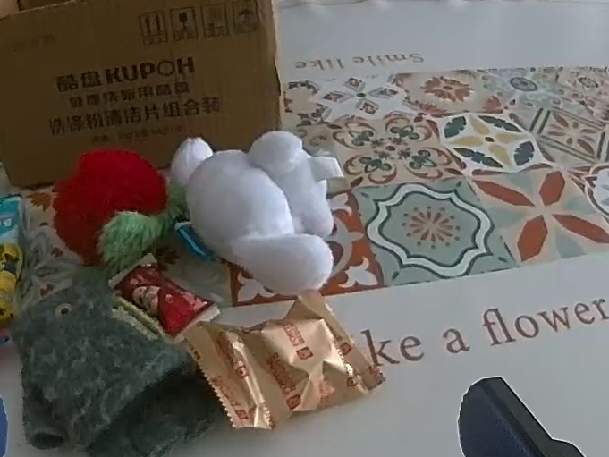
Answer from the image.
width of the white plush toy less than 3.9 cm? Nope
Should the white plush toy go down or up in the frame in order to reach the gold wrapper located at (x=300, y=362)? Down
